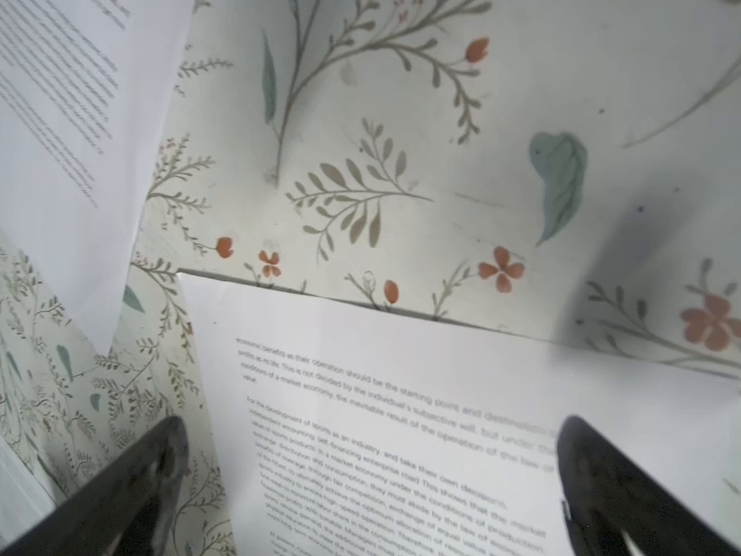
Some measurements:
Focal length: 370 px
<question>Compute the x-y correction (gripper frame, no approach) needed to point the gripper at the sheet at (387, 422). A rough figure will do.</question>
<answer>Move the gripper 6 mm right and 44 mm down.</answer>
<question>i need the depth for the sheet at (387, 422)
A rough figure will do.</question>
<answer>Somewhere near 148 mm.</answer>
